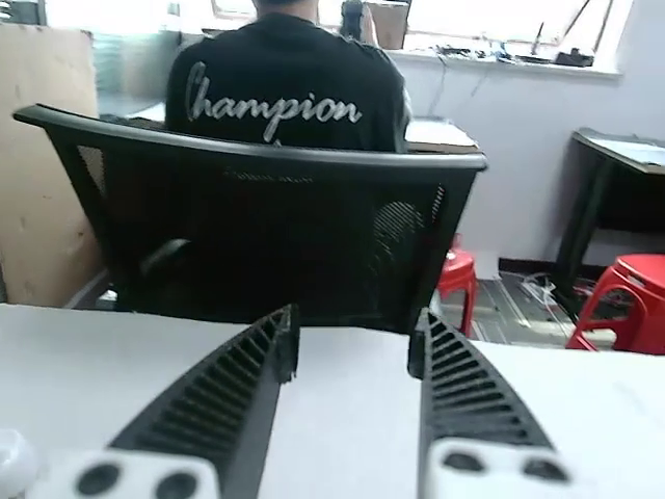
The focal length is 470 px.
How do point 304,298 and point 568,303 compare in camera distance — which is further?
point 568,303

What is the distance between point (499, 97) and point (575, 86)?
312mm

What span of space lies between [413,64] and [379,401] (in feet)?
6.106

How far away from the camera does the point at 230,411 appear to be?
0.092 metres

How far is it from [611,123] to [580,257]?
23.58 inches

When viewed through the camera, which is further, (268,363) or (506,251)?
(506,251)

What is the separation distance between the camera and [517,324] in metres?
1.876

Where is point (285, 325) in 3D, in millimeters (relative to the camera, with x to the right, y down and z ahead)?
(-15, 21, 128)

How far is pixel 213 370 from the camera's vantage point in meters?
0.103

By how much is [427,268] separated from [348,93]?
0.295 metres

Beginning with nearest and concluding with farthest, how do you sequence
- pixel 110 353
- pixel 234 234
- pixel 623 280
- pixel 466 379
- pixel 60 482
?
pixel 60 482 → pixel 466 379 → pixel 110 353 → pixel 234 234 → pixel 623 280

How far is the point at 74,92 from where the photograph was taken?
1.466m

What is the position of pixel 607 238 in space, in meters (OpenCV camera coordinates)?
(1.199, -0.052, 2.118)

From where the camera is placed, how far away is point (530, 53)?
203.8 centimetres

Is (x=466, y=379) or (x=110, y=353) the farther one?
(x=110, y=353)

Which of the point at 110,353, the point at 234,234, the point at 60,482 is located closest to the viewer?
the point at 60,482

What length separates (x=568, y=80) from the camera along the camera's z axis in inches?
77.97

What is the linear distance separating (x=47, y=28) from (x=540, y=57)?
72.74 inches

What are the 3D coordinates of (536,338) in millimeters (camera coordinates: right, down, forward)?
(748, 337, 1796)

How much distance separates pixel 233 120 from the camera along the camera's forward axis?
712mm

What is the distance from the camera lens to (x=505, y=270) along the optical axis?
2349mm

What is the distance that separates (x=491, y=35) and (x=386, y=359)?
77.66 inches

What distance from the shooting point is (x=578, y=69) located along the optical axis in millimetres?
1954
